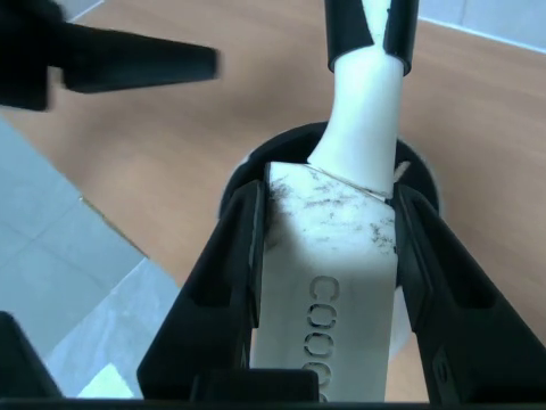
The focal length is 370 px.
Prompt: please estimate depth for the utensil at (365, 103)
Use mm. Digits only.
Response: 114

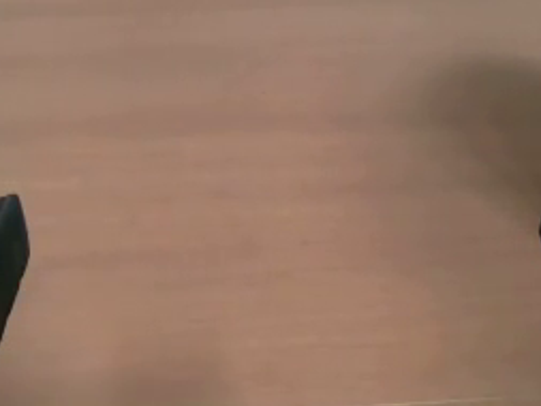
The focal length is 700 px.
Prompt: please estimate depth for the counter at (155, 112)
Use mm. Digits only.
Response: 504

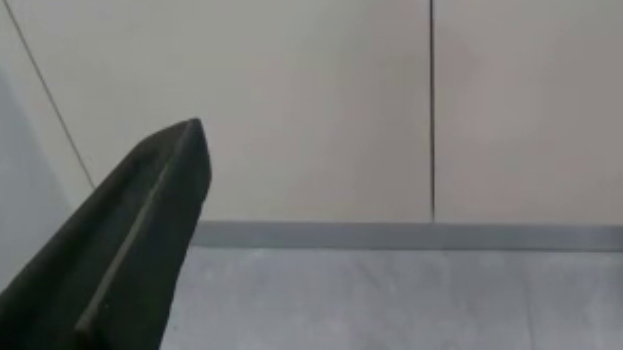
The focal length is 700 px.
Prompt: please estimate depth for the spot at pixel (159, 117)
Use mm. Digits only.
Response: 806

